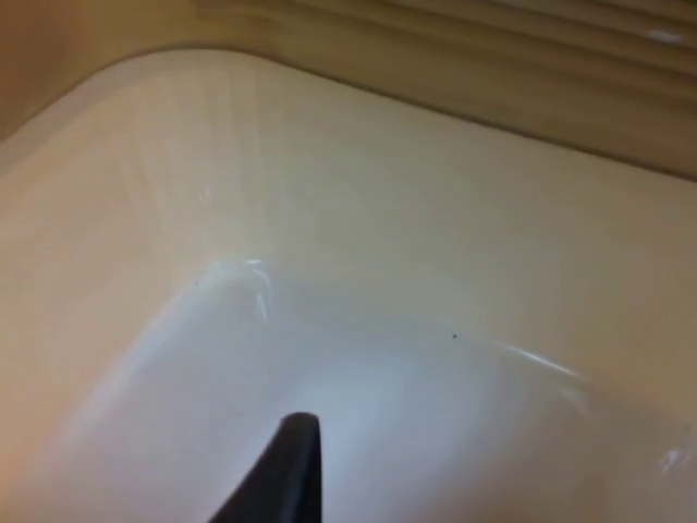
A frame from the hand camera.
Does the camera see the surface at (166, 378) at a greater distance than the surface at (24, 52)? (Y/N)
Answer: Y
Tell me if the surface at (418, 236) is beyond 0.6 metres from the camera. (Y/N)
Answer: N
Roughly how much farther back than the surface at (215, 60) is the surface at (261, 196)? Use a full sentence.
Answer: The offset in depth of the surface at (261, 196) relative to the surface at (215, 60) is 0.054 metres.
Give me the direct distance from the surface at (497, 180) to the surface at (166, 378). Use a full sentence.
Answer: The estimated distance from the surface at (166, 378) to the surface at (497, 180) is 0.177 metres.
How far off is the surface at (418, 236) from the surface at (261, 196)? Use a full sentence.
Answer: Going straight from the surface at (261, 196) to the surface at (418, 236) covers 0.084 metres.
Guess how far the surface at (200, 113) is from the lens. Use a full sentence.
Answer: The surface at (200, 113) appears at a camera distance of 0.300 metres.
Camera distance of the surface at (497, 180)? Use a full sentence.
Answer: From the viewpoint of this photo, the surface at (497, 180) is 0.275 metres away.
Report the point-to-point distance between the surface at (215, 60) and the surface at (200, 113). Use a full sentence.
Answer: The distance separating the surface at (215, 60) and the surface at (200, 113) is roughly 0.026 metres.
